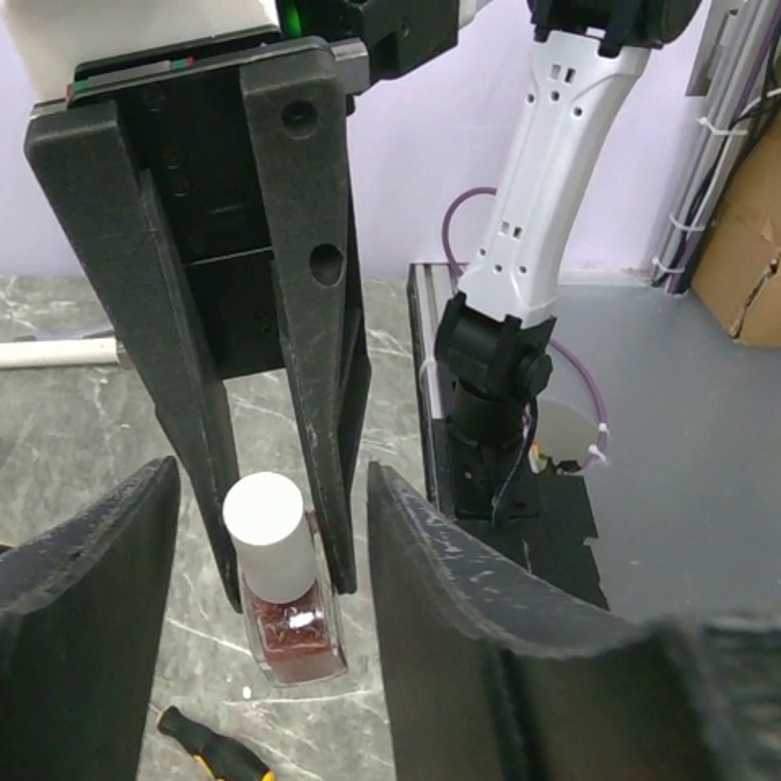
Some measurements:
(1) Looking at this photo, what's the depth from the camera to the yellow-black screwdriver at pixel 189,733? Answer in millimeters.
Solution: Roughly 439 millimeters from the viewpoint.
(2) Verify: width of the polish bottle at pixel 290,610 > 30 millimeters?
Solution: no
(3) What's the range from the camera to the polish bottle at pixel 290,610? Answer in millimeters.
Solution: Somewhere near 155 millimeters.
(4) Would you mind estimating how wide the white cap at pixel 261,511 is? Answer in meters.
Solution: Something like 0.014 meters.
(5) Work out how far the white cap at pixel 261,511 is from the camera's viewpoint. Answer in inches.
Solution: About 5.3 inches.
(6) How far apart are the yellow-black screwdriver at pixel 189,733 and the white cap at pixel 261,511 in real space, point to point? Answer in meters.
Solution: Straight line: 0.365 meters.
